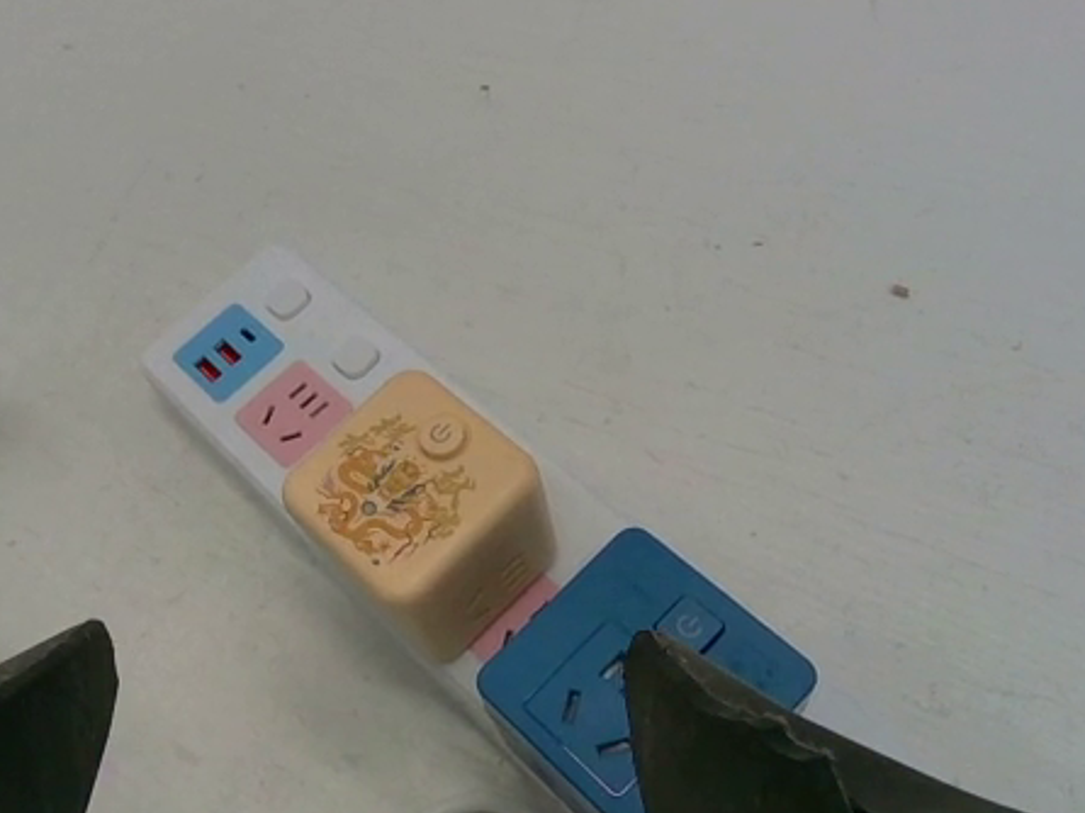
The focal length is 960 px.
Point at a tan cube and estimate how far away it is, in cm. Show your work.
Pixel: (424, 502)
Opposite edges: (345, 421), (517, 593)
Span in pixels = √((517 - 345)² + (593 - 421)²) = 243 px
Physical span ≈ 7.1 cm
Distance from the camera = focal length × physical span / span in pixels = 960 × 7.1 / 243 = 28.0 cm
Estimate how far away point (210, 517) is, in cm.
37.5
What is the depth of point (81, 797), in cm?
14.0
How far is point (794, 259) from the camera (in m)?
0.37
